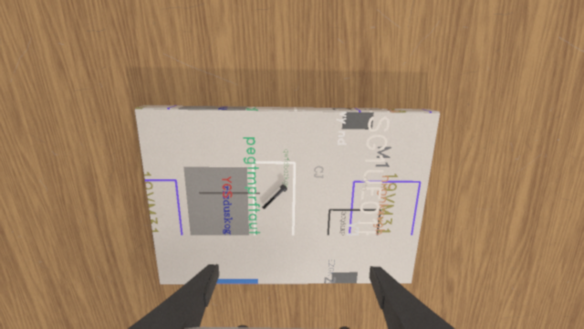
If the end effector should aim straight at the book at pixel (x=323, y=204), what in-plane move is needed (m)? Round it.

right 0.02 m / up 0.00 m

Determine whether pixel (x=235, y=27) is within 0.07 m of the end-effector fingertips.

no

how far should the hand go to the side and up or down to be in front of pixel (x=453, y=134)
I need it in m. Round it.

right 0.13 m / up 0.05 m

pixel (x=65, y=300) or the bolt at pixel (x=275, y=196) closer to fingers

the bolt at pixel (x=275, y=196)

